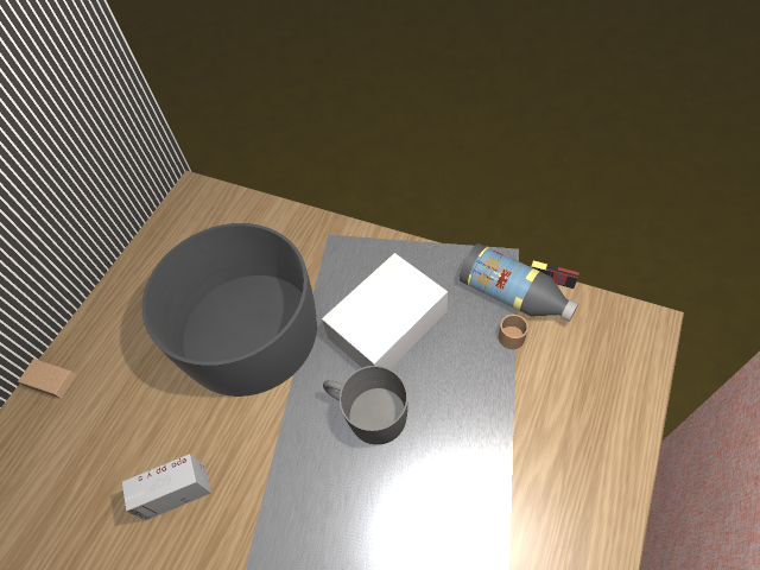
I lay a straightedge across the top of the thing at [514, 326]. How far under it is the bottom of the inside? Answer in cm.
3.2

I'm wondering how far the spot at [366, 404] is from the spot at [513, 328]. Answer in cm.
24.8

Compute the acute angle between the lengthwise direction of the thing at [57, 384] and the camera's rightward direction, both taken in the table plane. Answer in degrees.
19

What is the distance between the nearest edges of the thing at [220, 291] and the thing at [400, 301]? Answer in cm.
1.3

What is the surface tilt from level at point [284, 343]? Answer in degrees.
89

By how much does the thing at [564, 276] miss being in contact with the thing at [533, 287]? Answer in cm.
1.1

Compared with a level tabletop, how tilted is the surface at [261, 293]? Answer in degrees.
0

